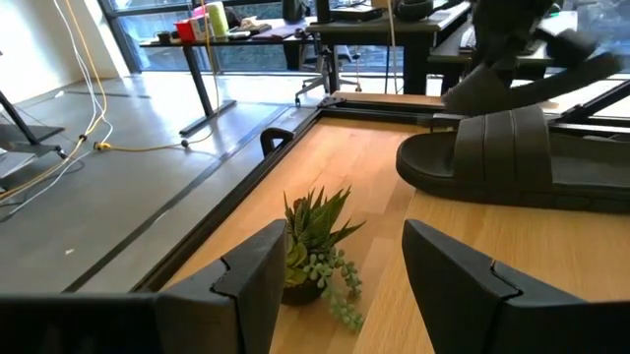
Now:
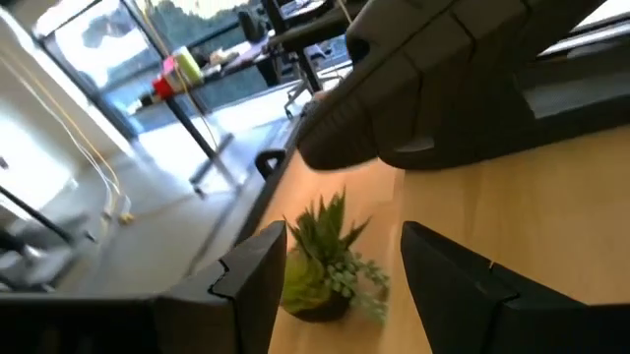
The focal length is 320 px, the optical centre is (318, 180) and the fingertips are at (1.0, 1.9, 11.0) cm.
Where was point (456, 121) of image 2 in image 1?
[481, 160]
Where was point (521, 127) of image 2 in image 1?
[537, 186]
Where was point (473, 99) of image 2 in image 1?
[505, 147]
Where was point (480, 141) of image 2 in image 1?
[496, 186]
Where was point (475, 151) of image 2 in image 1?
[487, 194]
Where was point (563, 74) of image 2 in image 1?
[587, 152]
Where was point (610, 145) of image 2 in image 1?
[608, 227]
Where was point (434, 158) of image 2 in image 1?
[448, 187]
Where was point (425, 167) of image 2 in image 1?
[436, 193]
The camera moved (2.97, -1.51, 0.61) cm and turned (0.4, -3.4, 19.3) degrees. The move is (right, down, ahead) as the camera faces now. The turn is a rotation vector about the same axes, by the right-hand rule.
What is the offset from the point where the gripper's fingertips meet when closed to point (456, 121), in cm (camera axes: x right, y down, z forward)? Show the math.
Match in image 1: (481, 160)
Lens distortion: small
Corrected for the turn = (481, 160) rotated by (-0.4, 3.4, -19.3) degrees = (489, 104)
Parallax in x = 489 - 456 = 33 px
Pixels from centre = 489 - 318 = 171 px
Depth = (focal length * move right - pixels from centre * move ahead) / parallax = (320 * 2.97 - 171 * 0.61) / 33 = (950.4 - 104.31) / 33 = 846.09 / 33 = 25.6 cm
Right of the camera ≈ 11.2 cm
Down from the camera ≈ -4.8 cm
From the fingertips = (right, down, depth) - fingertips = (11.2, -4.8, 25.6) - (1.0, 1.9, 11.0) = (10.2, -6.7, 14.6) cm
Between the fingers? no
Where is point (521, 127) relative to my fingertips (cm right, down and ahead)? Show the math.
Match in image 1: (537, 186)
Lens distortion: small
Corrected for the turn = (537, 186) rotated by (-0.4, 3.4, -19.3) degrees = (555, 109)
Parallax in x = 555 - 521 = 34 px
Pixels from centre = 555 - 318 = 237 px
Depth = (focal length * move right - pixels from centre * move ahead) / parallax = (320 * 2.97 - 237 * 0.61) / 34 = (950.4 - 144.57) / 34 = 805.83 / 34 = 23.7 cm
Right of the camera ≈ 15.3 cm
Down from the camera ≈ -4.0 cm
From the fingertips = (right, down, depth) - fingertips = (15.3, -4.0, 23.7) - (1.0, 1.9, 11.0) = (14.3, -5.9, 12.7) cm
Between the fingers? no
